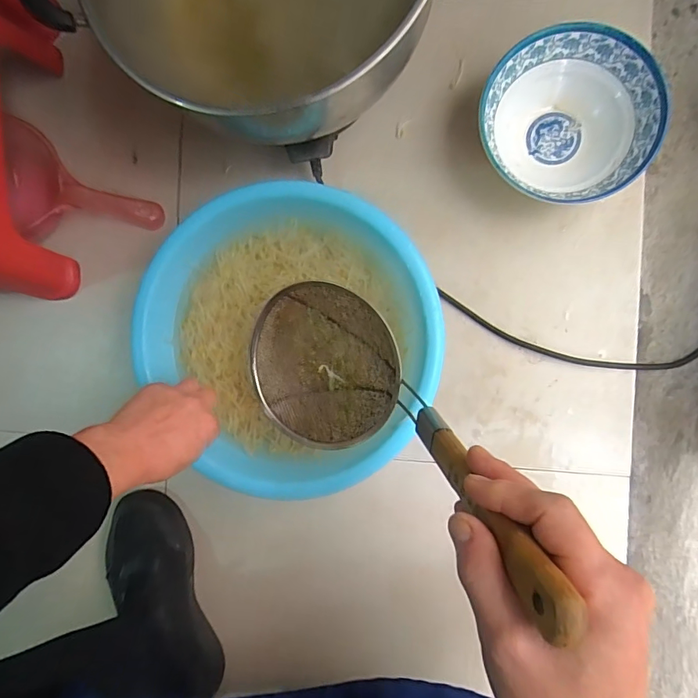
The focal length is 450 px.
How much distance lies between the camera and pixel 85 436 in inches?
14.56

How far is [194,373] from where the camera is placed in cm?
55.1

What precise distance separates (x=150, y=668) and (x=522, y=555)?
46.2cm

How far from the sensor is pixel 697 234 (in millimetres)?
581

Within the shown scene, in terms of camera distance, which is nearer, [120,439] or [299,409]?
[120,439]

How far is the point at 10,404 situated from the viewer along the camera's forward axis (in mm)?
661

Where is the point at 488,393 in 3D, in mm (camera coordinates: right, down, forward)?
(177, 56, 575)

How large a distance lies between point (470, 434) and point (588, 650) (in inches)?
15.22

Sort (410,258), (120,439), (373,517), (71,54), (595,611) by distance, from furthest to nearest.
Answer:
(71,54) > (373,517) > (410,258) > (120,439) > (595,611)

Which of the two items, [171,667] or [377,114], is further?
[377,114]

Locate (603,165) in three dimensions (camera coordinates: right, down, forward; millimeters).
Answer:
(307, -221, 546)

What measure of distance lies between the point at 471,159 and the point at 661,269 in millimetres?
279

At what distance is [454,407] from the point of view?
0.581 meters

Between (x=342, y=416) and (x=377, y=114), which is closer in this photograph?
(x=342, y=416)

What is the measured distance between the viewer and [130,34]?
0.426 metres

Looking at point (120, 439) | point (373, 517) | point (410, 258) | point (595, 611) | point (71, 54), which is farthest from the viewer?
point (71, 54)

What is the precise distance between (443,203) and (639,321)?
286 mm

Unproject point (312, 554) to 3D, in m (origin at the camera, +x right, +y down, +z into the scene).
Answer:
(-0.050, 0.279, 0.615)

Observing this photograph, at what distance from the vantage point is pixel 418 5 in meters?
0.370

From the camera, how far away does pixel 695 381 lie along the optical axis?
57.6 cm

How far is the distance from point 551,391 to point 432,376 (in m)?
0.189

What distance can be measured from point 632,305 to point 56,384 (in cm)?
79.2

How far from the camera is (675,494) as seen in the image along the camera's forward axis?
1.868 ft
